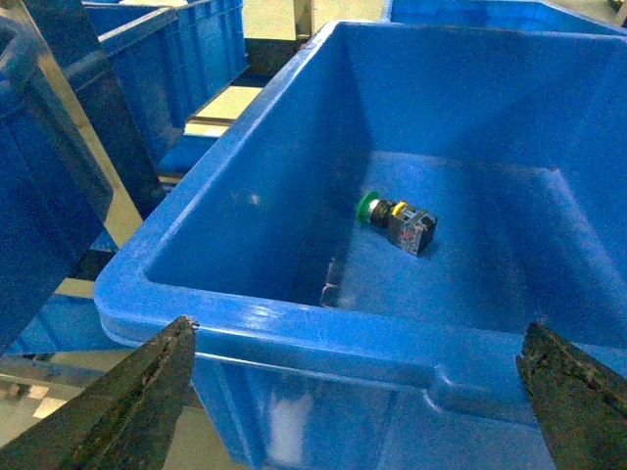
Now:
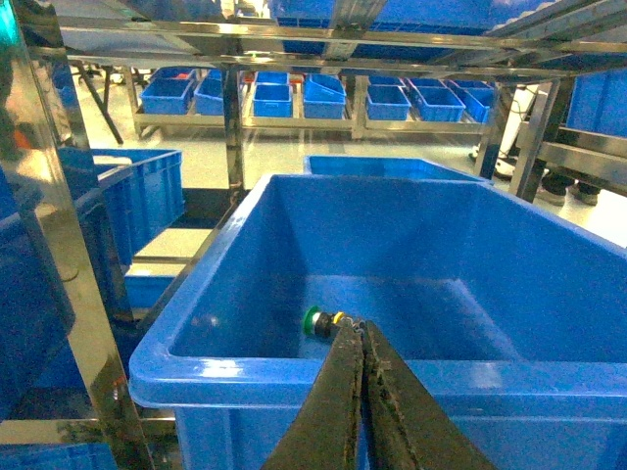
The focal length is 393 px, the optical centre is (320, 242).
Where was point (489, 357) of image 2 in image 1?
[576, 272]
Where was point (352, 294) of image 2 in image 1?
[421, 178]
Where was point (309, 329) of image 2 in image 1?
[364, 217]
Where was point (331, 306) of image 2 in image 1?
[394, 192]
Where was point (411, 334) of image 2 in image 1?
[484, 233]
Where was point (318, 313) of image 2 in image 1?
[377, 201]
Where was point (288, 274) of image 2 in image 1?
[351, 148]
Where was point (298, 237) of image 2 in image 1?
[365, 105]
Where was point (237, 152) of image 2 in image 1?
out of view
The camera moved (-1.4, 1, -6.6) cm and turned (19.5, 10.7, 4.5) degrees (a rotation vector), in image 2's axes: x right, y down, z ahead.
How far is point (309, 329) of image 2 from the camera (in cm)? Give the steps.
Same point in image 1: (364, 217)
Lens distortion: small
Corrected for the turn = (364, 217) rotated by (-19.5, -10.7, -4.5) degrees = (293, 353)
Shift in y = 353 - 329 = 24 px
Pixels from centre = 353 - 242 = 111 px
Depth = (focal length * move down - pixels from centre * move ahead) / shift = (393 * 1 - 111 * (-6.6)) / 24 = (393 - (-732.6)) / 24 = 1125.6 / 24 = 46.9 cm
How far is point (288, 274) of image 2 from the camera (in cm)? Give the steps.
Same point in image 1: (351, 148)
Lens distortion: small
Corrected for the turn = (351, 148) rotated by (-19.5, -10.7, -4.5) degrees = (275, 285)
Shift in x = 275 - 288 = -13 px
Pixels from centre = 275 - 320 = -45 px
Depth = (focal length * move right - pixels from centre * move ahead) / shift = (393 * (-1.4) - (-45) * (-6.6)) / (-13) = (-550.2 - 297) / (-13) = -847.2 / (-13) = 65.2 cm
